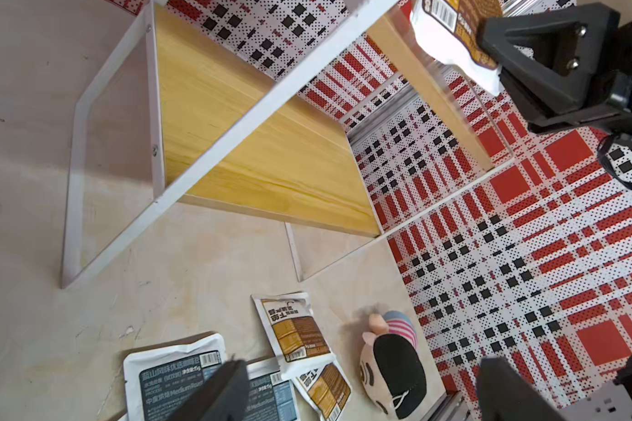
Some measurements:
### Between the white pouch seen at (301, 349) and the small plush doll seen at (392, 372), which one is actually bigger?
The small plush doll

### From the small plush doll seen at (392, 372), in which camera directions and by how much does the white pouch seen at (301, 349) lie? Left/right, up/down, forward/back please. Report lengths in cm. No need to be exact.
Left 12 centimeters, up 7 centimeters, back 8 centimeters

